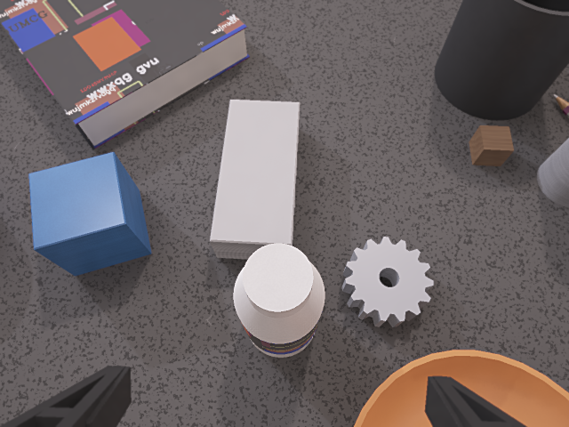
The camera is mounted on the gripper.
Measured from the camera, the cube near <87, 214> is 0.240 meters away.
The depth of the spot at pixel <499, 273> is 0.276 meters.
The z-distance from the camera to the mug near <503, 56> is 0.277 meters.
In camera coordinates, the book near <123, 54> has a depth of 0.318 meters.
